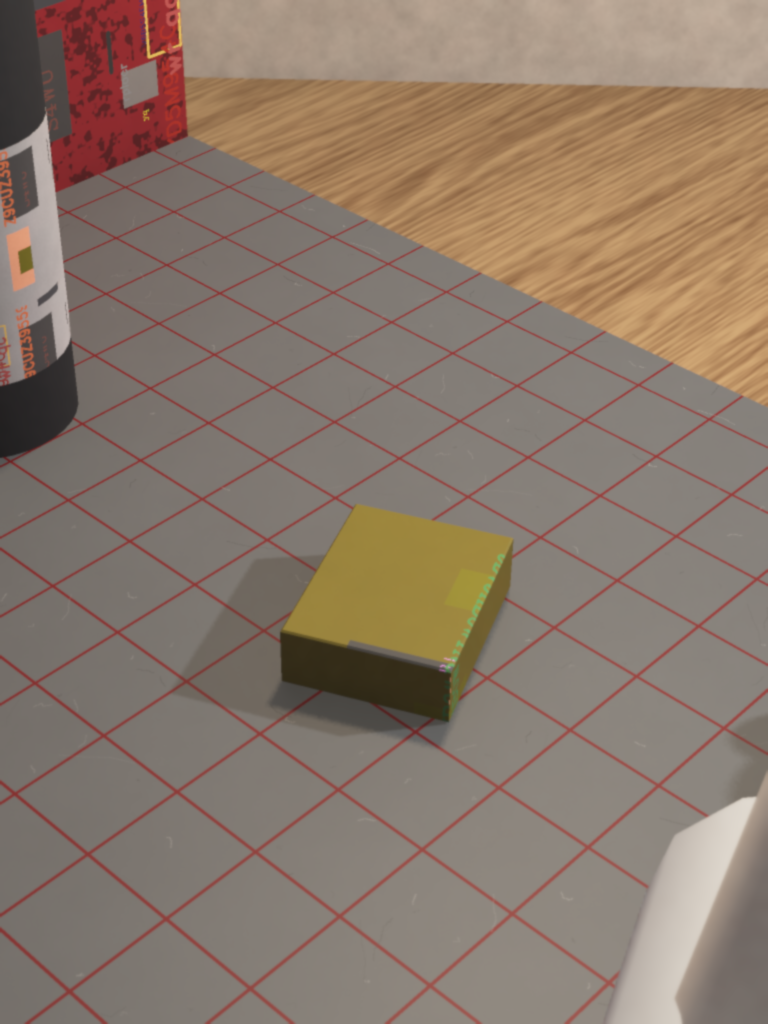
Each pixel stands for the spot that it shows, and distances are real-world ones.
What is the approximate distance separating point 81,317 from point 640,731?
0.404 metres

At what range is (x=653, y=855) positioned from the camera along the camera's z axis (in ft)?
2.190

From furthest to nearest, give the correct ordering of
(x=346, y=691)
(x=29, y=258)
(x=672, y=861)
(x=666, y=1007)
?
(x=29, y=258)
(x=346, y=691)
(x=672, y=861)
(x=666, y=1007)

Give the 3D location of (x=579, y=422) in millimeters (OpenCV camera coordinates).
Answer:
(96, -44, 888)

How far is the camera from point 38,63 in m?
0.783

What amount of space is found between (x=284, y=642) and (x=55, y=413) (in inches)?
8.25

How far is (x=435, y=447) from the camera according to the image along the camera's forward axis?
2.854 ft

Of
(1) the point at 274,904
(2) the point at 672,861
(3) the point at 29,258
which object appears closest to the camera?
(2) the point at 672,861

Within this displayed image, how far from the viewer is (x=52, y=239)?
32.48 inches

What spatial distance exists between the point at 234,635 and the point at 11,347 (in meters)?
0.179

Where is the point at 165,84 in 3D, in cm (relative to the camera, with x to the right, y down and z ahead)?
(-13.5, -26.4, 112.0)

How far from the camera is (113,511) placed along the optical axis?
0.828 meters

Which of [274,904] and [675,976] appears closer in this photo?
[675,976]

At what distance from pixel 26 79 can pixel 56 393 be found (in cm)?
15.7

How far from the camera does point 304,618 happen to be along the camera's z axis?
727 mm

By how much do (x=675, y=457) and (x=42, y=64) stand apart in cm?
44.4

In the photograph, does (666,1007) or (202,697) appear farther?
(202,697)

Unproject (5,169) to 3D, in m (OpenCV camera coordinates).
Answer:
(-0.163, -0.147, 0.779)

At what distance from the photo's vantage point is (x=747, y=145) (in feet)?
9.838

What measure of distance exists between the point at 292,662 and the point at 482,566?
9.0 centimetres

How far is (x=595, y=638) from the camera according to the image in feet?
2.500

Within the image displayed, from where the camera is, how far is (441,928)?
25.18 inches

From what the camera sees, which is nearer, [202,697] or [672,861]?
[672,861]
